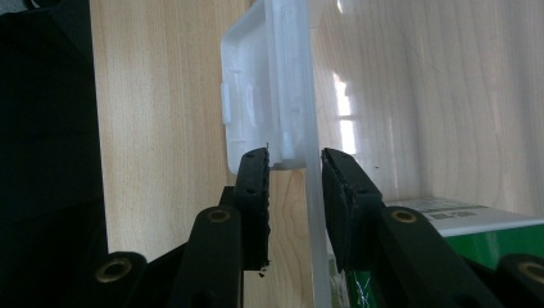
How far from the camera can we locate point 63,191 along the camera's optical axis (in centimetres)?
20.5

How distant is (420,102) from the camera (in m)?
0.183

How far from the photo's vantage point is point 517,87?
0.595 ft

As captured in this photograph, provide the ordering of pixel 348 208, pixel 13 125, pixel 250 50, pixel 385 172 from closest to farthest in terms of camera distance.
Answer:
1. pixel 348 208
2. pixel 250 50
3. pixel 385 172
4. pixel 13 125

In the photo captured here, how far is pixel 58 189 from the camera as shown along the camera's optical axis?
8.04 inches

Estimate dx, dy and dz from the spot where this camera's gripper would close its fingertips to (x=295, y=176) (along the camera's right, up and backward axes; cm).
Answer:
(0.7, -0.8, -7.1)

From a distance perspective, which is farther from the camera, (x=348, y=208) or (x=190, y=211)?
(x=190, y=211)

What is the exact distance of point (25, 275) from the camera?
195mm

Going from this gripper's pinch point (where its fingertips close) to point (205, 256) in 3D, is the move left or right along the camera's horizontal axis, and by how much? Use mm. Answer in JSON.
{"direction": "left", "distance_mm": 22}

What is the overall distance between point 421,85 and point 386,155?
0.052 metres

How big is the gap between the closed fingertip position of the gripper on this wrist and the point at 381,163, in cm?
9.4

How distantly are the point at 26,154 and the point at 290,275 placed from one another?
20.8 cm

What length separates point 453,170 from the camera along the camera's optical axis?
7.10 inches

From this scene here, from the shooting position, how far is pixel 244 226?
7.7cm

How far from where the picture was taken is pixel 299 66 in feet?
0.292

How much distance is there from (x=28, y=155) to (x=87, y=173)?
1.60 inches

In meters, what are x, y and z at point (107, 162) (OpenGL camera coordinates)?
(-0.112, -0.006, -0.189)

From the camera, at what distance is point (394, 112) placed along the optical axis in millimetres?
184

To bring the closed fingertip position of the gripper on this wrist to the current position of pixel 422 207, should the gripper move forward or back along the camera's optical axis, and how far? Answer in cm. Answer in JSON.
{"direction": "forward", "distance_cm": 4.4}

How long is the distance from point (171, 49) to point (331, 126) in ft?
0.399

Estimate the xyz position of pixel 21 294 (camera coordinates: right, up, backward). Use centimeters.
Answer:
(-17.4, -9.8, -19.3)

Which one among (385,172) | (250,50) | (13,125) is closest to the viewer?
(250,50)

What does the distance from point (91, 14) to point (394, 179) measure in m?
0.237

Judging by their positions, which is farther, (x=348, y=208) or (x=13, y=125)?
(x=13, y=125)

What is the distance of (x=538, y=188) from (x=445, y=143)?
0.064m

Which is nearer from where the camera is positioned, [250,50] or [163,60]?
[250,50]

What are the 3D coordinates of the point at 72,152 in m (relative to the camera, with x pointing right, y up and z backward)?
(-0.152, 0.001, -0.211)
